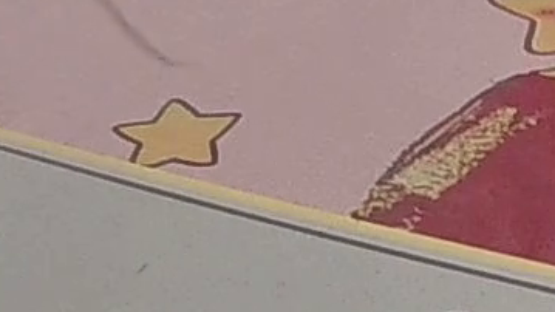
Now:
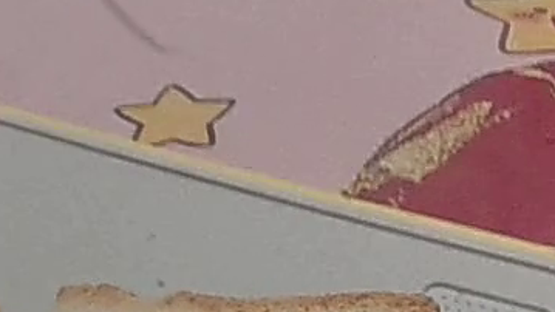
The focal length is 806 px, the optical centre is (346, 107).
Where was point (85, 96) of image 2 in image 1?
[84, 114]
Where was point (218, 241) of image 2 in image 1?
[215, 271]
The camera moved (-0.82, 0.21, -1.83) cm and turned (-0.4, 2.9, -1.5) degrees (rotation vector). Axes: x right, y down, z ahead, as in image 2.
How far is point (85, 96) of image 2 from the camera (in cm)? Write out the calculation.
Match in image 1: (84, 114)
Lens distortion: too large to triangulate
Depth ≈ 26.3 cm
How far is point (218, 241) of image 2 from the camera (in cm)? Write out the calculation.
Match in image 1: (215, 271)
Lens distortion: small
Corrected for the turn = (215, 271) rotated by (0.4, -2.9, 1.5) degrees = (169, 263)
Parallax in x = 169 − 218 = -49 px
Pixels from centre = 169 − 346 = -177 px
Depth = (focal length × move right − pixels from centre × move ahead) ÷ parallax = (806 × (-0.82) − (-177) × (-1.83)) ÷ (-49) = (-660.92 − 323.91) ÷ (-49) = -984.83 ÷ (-49) = 20.1 cm
